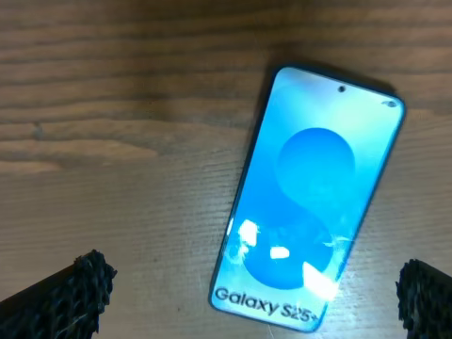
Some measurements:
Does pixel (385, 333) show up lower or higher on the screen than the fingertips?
lower
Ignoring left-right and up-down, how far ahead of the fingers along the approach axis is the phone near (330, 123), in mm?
88 millimeters
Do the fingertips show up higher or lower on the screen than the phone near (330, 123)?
lower
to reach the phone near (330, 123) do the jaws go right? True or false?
true
